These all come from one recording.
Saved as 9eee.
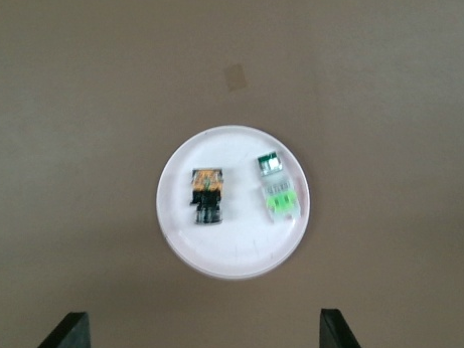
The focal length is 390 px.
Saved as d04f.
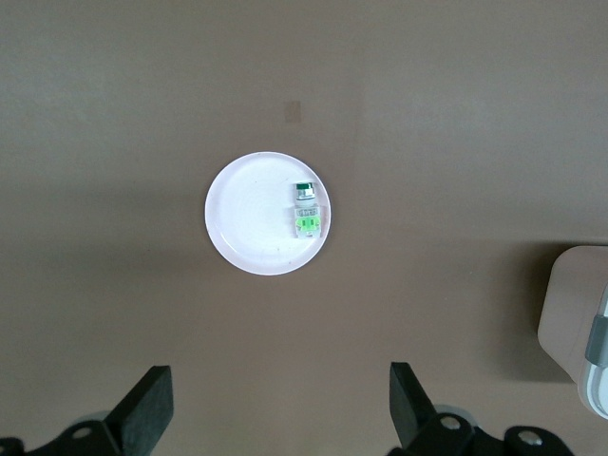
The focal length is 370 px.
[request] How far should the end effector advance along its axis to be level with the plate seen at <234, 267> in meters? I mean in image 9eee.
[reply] 0.319m
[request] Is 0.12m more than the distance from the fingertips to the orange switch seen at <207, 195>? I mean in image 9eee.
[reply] nope
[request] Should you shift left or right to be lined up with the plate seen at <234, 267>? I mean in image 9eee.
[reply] right
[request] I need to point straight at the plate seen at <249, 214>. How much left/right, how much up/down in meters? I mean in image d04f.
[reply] left by 0.077m; up by 0.053m
